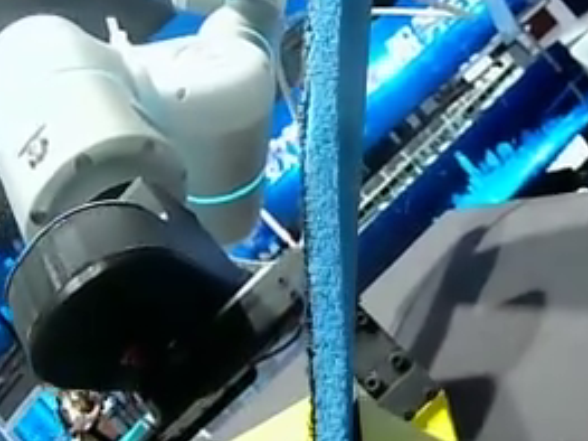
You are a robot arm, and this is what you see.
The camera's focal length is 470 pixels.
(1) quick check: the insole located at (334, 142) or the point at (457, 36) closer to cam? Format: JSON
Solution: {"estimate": "insole located at (334, 142)"}
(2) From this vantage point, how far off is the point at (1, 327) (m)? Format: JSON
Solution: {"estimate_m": 5.73}
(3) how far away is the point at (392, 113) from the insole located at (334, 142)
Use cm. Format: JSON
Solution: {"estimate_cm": 232}
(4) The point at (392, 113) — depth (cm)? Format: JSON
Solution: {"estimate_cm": 228}
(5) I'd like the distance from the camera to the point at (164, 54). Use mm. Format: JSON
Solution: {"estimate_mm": 307}
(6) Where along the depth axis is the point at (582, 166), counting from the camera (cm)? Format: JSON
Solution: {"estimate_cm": 234}
